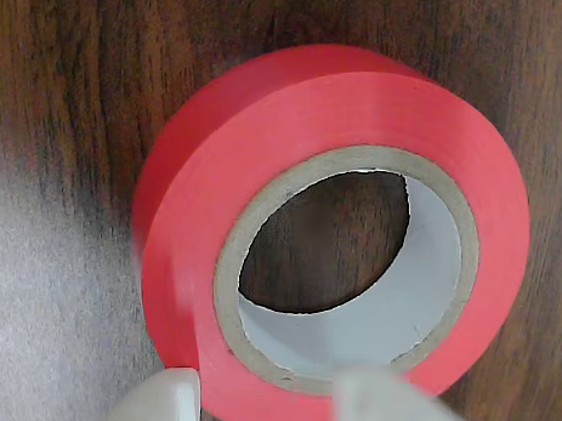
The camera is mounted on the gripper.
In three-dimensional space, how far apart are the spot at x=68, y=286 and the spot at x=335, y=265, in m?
0.051

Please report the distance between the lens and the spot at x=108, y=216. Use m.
0.090

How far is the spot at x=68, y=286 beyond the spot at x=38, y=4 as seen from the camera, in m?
0.021

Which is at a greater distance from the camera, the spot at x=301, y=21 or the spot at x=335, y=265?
spot at x=335, y=265

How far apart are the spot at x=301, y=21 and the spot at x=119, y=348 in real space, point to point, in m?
0.069

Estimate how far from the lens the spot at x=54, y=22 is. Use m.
0.075

